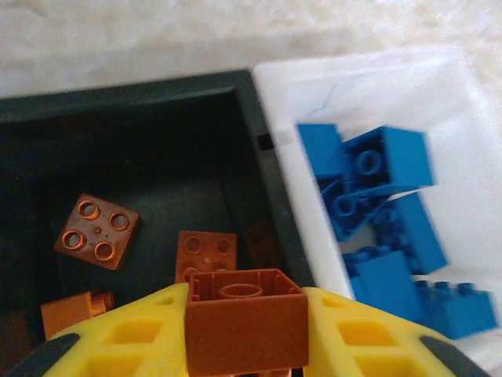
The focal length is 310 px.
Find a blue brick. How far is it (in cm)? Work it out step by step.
Pixel: (321, 139)
Edges: (316, 124), (333, 176)
Span in pixels = √((333 - 316)² + (176 - 124)²) = 55 px
Physical span ≈ 3.3 cm
Distance from the camera = focal length · physical span / span in pixels = 310 · 3.3 / 55 = 18.6 cm
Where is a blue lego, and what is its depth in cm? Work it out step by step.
Pixel: (401, 224)
Edges: (390, 201), (421, 273)
Span in pixels = √((421 - 390)² + (273 - 201)²) = 78 px
Physical span ≈ 4.6 cm
Distance from the camera = focal length · physical span / span in pixels = 310 · 4.6 / 78 = 18.3 cm
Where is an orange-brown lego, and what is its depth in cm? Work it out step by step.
Pixel: (96, 233)
Edges: (67, 221), (129, 243)
Span in pixels = √((129 - 67)² + (243 - 221)²) = 66 px
Physical span ≈ 3.1 cm
Distance from the camera = focal length · physical span / span in pixels = 310 · 3.1 / 66 = 14.6 cm
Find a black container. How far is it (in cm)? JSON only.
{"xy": [178, 151], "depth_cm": 17.3}
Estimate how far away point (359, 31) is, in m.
0.256
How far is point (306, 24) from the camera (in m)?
0.245
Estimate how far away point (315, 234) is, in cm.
12.2
